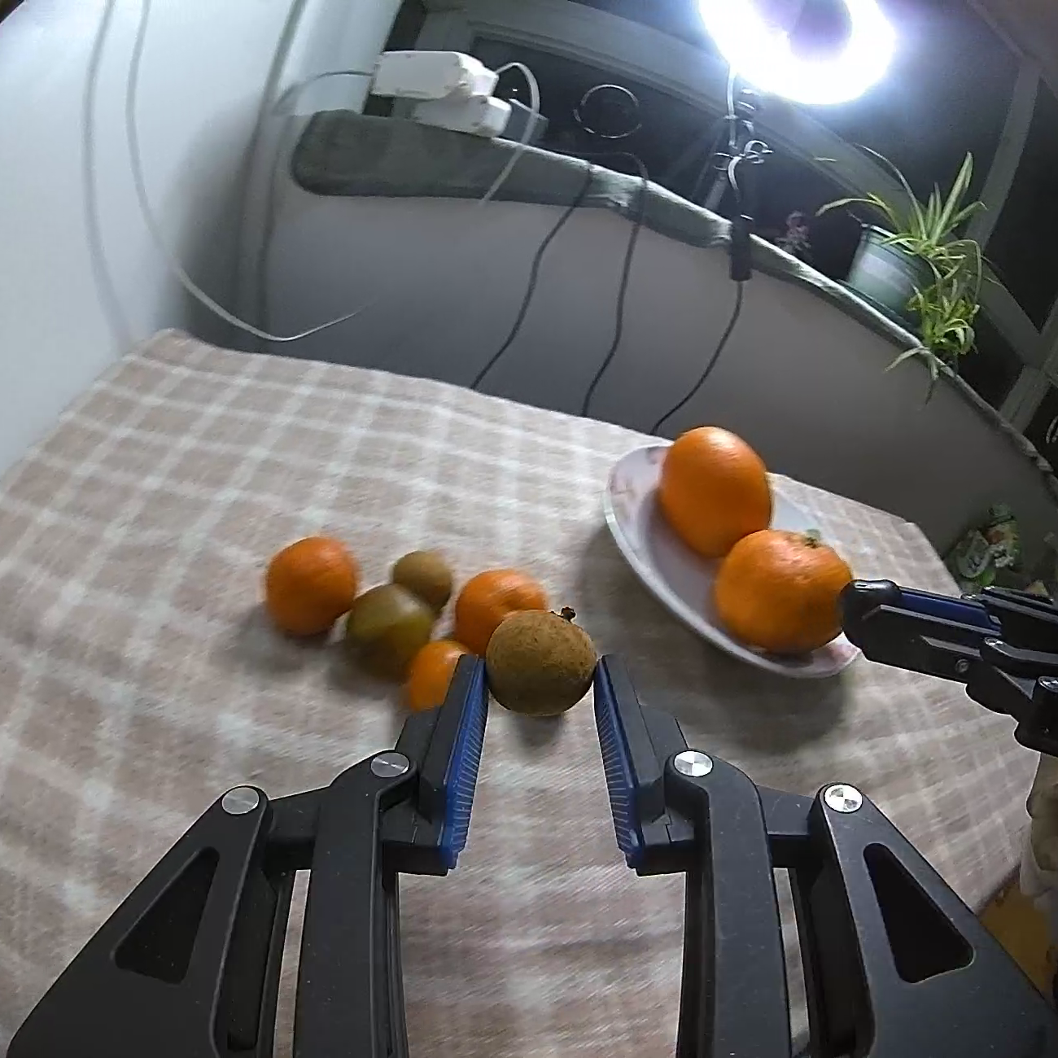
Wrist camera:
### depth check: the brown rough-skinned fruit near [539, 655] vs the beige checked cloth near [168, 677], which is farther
beige checked cloth

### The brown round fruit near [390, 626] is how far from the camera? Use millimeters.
172

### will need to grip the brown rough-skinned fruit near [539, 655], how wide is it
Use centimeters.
2.6

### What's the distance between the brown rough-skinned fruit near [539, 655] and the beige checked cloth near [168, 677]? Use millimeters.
140

